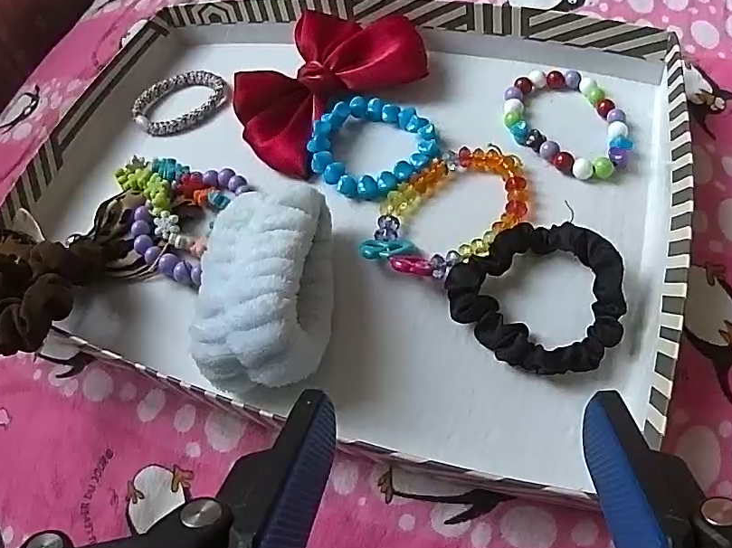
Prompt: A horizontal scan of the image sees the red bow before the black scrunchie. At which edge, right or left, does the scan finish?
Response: Right

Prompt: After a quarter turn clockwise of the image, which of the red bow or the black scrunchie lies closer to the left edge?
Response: The black scrunchie

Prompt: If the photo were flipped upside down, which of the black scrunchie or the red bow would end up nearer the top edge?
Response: The black scrunchie

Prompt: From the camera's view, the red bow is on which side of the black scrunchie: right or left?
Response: Left

